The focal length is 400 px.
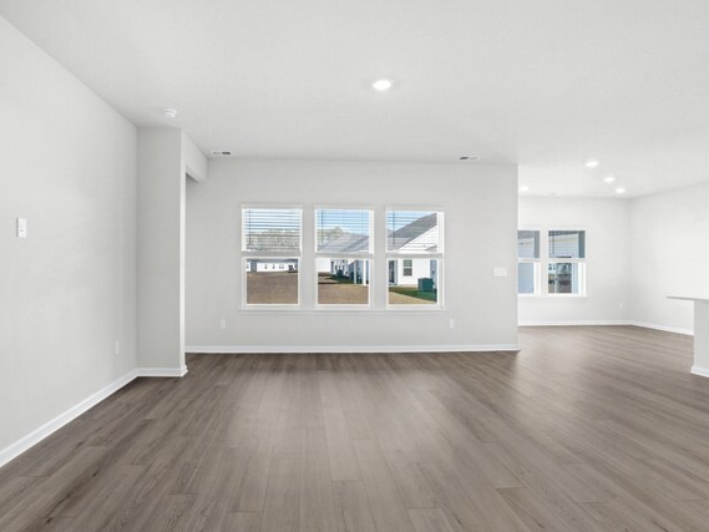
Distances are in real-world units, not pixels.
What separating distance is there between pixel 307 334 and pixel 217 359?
4.06ft

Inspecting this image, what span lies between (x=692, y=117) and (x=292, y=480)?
4.99 m

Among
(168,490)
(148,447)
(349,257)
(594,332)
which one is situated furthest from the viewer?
(594,332)

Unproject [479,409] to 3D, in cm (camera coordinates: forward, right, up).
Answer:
(346, 108, -125)

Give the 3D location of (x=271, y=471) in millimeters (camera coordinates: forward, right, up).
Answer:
(2376, -499, -1229)

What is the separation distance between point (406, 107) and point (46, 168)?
3.01 metres

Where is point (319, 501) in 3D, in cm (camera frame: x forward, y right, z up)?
(207, -18, -123)

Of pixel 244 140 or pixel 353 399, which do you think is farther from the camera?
pixel 244 140

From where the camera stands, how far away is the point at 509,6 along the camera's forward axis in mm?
2338

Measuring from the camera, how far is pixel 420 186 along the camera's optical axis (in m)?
5.87

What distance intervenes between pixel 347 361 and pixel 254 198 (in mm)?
2616

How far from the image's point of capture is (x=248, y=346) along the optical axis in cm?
561

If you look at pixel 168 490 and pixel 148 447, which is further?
pixel 148 447

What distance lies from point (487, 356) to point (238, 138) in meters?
4.32

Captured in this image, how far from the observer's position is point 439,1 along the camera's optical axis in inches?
90.4

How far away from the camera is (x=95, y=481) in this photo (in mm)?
2255

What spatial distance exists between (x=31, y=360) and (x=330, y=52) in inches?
118

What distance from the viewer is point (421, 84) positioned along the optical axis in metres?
3.32

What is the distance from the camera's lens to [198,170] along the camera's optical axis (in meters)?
5.17

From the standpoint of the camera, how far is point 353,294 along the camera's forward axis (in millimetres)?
5855

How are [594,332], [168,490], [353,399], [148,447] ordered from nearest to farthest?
[168,490], [148,447], [353,399], [594,332]

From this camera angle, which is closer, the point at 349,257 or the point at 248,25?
the point at 248,25

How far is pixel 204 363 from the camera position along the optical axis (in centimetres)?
503
